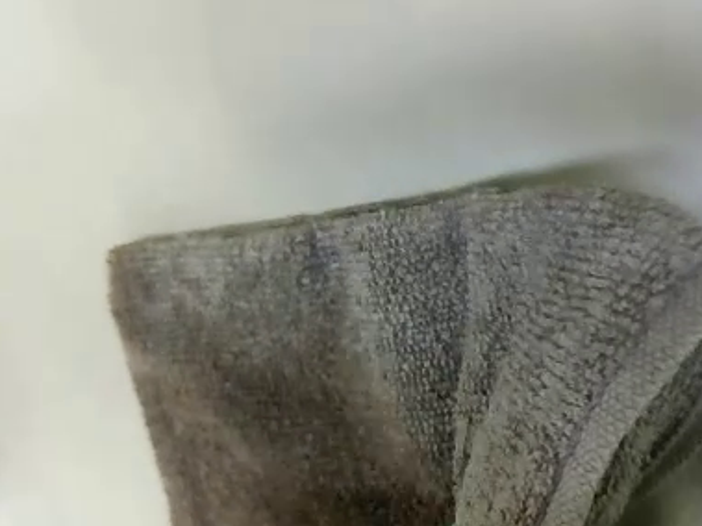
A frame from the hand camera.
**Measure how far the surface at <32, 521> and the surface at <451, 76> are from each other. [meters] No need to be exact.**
0.20 meters

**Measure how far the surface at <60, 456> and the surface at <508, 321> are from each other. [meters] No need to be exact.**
0.15 meters

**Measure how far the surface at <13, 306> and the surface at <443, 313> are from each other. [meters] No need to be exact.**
0.14 meters

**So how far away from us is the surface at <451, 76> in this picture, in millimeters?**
136 millimeters

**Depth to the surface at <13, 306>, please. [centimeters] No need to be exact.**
19 centimeters

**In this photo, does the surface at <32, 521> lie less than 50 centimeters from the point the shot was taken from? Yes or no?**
yes

